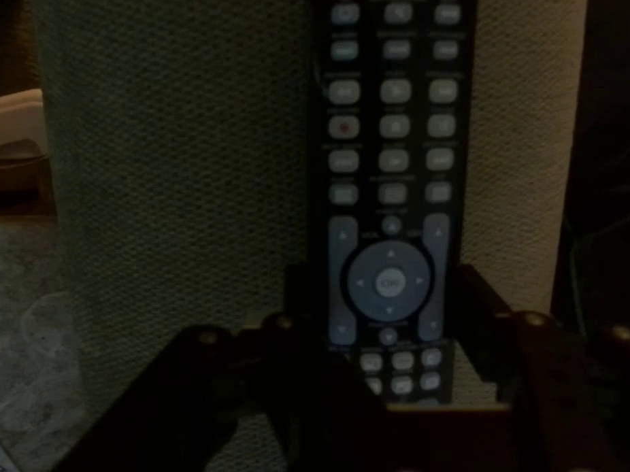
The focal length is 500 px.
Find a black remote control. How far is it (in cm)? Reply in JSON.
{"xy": [392, 28], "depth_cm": 13.7}
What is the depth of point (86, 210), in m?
0.202
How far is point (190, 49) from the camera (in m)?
0.170
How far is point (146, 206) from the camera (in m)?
0.188
